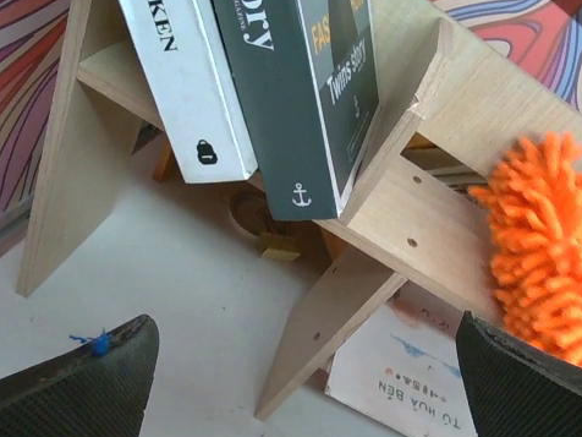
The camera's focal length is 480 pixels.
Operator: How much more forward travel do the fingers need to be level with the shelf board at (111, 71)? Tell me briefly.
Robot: Around 19.2cm forward.
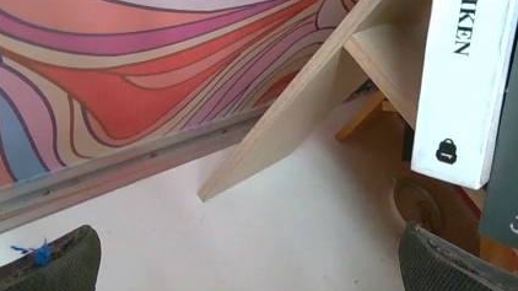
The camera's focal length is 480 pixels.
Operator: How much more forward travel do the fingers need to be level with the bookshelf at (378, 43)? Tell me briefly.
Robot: Around 19.1cm forward.
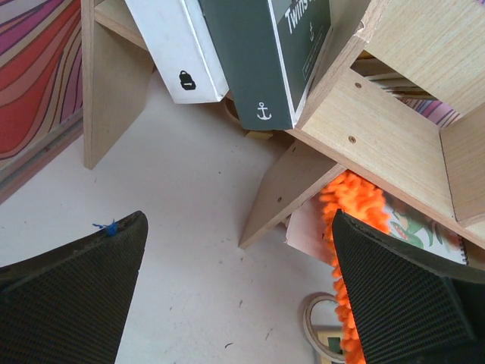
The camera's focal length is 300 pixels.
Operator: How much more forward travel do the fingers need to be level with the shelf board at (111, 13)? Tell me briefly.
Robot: Around 16.7cm forward.
